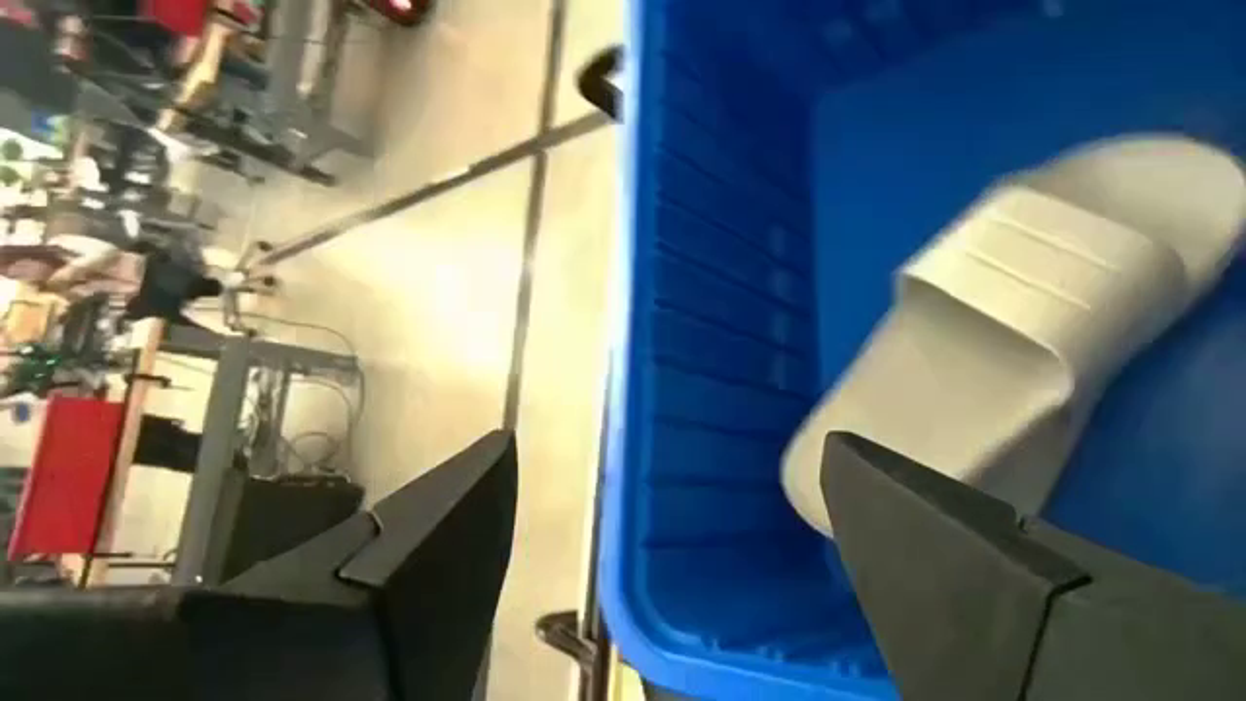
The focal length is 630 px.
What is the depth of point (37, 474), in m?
2.11
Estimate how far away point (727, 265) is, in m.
0.40
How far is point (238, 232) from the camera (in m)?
4.60
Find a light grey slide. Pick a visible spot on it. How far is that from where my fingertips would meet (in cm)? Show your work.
Where the fingertips would meet: at (685, 466), depth ≈ 11.0 cm
Light grey slide: at (1013, 370), depth ≈ 30.7 cm
Forward = object depth - fingertip depth = 30.7 - 11.0 = 19.7 cm
Right of the fingertips ≈ 18.0 cm
Down from the fingertips ≈ -1.2 cm
Distance = sqrt(forward^2 + right^2 + down^2) = sqrt(19.7^2 + 18.0^2 + (-1.2)^2) = 26.7 cm
